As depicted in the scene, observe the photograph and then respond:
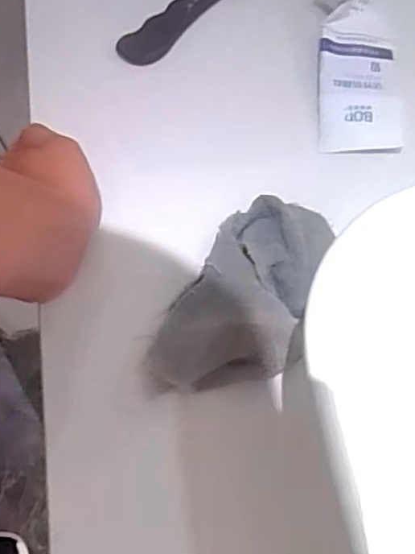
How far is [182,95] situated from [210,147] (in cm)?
7.8

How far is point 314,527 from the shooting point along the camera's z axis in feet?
1.099

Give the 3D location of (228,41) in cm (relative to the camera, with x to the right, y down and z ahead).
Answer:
(2.0, -22.5, 58.3)

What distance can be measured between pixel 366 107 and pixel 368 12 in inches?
3.98

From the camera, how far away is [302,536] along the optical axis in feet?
1.100

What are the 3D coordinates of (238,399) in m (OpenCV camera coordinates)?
(0.017, 0.066, 0.344)

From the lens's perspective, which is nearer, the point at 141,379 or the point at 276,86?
the point at 141,379

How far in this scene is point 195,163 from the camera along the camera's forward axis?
2.489ft

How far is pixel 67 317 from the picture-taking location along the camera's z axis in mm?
377

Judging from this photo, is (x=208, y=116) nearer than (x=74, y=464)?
No

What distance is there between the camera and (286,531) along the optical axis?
1.104 ft

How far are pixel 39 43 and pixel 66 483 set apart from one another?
48.4 centimetres

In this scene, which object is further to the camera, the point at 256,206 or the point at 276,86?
the point at 276,86

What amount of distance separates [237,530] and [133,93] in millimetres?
500

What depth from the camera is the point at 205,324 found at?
0.338m

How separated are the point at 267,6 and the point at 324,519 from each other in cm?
40.3

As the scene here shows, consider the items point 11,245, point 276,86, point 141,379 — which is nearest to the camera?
point 11,245

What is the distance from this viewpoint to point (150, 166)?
77.2 cm

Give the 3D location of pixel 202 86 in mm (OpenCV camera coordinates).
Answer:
(-6, -204, 659)

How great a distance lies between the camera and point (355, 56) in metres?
0.442

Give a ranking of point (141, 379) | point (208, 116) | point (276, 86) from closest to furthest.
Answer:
1. point (141, 379)
2. point (276, 86)
3. point (208, 116)

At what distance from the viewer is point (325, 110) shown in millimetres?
425

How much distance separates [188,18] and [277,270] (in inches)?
10.59
